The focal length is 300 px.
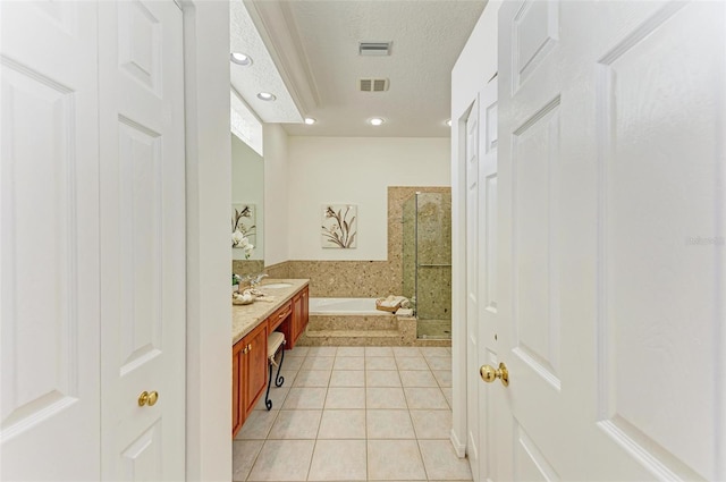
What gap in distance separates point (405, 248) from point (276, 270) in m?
1.89

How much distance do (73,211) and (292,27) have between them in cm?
205

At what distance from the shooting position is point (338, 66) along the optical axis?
256 cm

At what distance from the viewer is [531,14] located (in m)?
0.78

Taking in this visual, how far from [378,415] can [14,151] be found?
2393 mm

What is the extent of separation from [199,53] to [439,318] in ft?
12.2

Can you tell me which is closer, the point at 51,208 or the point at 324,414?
the point at 51,208

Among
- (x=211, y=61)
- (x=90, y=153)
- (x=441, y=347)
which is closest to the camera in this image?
(x=90, y=153)

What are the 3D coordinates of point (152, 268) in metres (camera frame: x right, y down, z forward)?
(-0.61, 0.08, 0.85)

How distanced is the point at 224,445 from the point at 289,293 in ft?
5.18

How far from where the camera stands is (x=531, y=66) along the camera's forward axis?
780mm

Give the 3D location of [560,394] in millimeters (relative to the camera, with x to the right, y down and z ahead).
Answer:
(422, 326, 631)

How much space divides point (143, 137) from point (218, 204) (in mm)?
367

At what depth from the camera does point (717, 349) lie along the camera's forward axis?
0.35 meters

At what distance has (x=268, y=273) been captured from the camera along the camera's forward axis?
3.55 metres

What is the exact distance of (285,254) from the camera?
4266 mm

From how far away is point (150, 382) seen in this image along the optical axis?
2.76ft

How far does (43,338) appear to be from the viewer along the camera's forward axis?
0.56 metres

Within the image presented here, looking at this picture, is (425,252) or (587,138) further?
(425,252)

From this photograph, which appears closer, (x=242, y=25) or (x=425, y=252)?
(x=242, y=25)

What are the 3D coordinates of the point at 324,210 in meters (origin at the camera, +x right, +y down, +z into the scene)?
(-0.57, -0.46, 4.44)

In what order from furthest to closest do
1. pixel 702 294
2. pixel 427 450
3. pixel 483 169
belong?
pixel 427 450 → pixel 483 169 → pixel 702 294

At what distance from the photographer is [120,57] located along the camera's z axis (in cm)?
74
